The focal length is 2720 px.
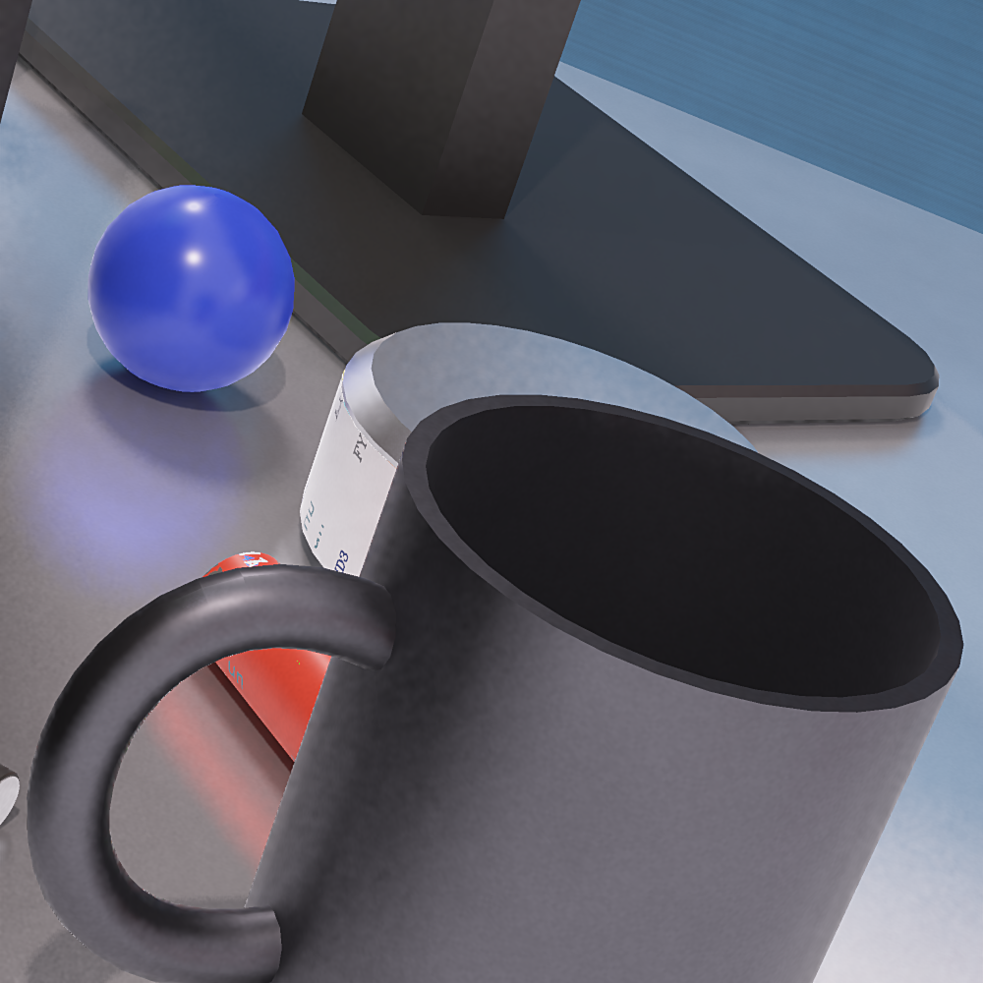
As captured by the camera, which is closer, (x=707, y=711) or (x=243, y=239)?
(x=707, y=711)

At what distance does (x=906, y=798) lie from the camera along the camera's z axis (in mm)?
480

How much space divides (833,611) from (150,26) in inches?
14.95

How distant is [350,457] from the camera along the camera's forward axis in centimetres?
47.1

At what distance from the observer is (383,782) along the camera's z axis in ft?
1.060

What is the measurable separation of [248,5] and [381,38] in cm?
10.2

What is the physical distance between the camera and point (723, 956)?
1.056 ft

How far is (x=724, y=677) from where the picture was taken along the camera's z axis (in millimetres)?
375

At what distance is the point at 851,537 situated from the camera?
0.358 metres

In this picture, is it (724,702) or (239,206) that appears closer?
(724,702)

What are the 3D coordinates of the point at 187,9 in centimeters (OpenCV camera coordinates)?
(-8.0, -12.7, 71.3)

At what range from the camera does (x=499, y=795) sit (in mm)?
312

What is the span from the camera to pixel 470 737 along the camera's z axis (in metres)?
0.313

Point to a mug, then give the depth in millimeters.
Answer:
(535, 728), 308 millimeters

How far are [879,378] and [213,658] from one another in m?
0.347

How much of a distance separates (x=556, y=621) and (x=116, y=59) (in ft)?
1.272

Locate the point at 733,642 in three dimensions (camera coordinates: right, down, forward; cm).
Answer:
(3.3, 2.1, 37.3)
